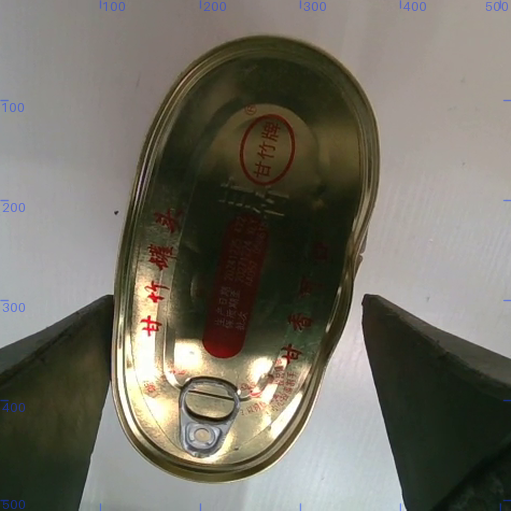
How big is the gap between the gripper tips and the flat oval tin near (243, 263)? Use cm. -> 2.5
